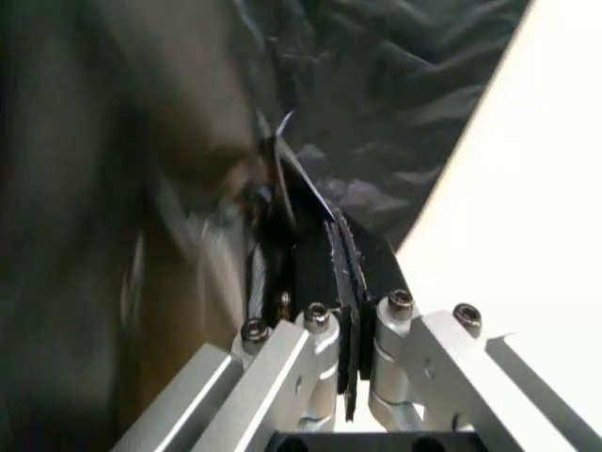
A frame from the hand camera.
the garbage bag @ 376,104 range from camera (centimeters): 26.0
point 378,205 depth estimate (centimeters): 26.7
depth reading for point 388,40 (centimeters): 24.8
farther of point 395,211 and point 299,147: point 299,147
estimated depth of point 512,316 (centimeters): 29.3
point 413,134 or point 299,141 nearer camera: point 413,134
